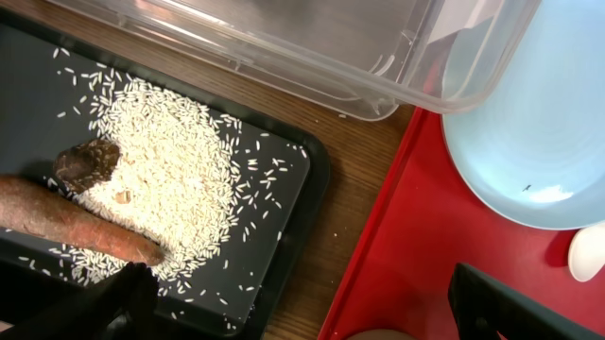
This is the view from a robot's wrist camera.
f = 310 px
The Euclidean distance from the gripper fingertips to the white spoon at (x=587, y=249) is 25.8 cm.
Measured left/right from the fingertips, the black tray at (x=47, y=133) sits 17.9 cm left.
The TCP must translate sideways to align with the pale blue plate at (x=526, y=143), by 16.7 cm right.
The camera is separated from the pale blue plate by 22.6 cm.
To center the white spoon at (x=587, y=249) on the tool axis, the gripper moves 21.7 cm right and 8.3 cm down.
